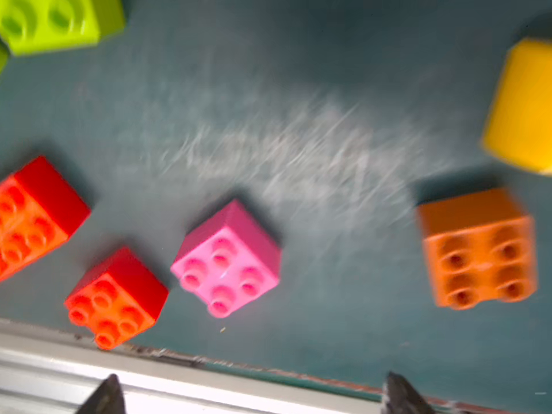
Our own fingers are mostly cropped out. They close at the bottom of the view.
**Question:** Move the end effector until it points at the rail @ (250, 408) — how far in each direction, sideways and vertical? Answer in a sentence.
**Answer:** Before approaching the rail @ (250, 408), the arm must first move 0.2 in right and 4.8 in down.

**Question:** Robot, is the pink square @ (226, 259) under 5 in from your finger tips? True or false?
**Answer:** true

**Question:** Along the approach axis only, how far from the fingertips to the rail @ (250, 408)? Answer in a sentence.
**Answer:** The rail @ (250, 408) lies ahead of the gripper tips, along the gripper axis, by 3.3 in.

